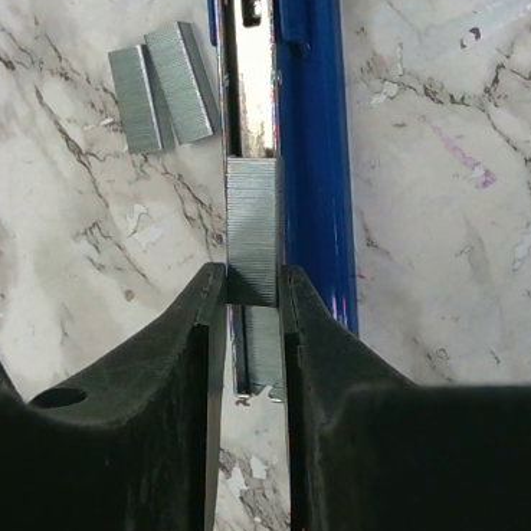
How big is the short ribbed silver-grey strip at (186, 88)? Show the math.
True size ≈ 3.5 cm
Edge pixels: (166, 26), (202, 137)
Size in pixels = sqrt((202 - 166)^2 + (137 - 26)^2) = 117 px
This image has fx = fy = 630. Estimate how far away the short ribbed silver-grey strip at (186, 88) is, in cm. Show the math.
Distance from the camera = focal length * true size / size in pixels = 630 * 3.5 / 117 = 18.8 cm
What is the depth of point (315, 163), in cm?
17.3
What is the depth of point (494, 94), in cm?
16.6
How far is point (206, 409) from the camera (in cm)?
9.7
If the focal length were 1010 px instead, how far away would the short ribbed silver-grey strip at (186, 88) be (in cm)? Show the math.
Distance from the camera = focal length * true size / size in pixels = 1010 * 3.5 / 117 = 30.2 cm
